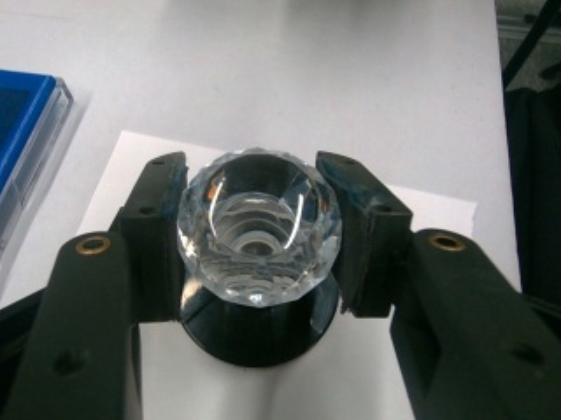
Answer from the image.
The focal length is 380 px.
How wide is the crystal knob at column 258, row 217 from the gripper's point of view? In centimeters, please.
roughly 3.7 centimeters
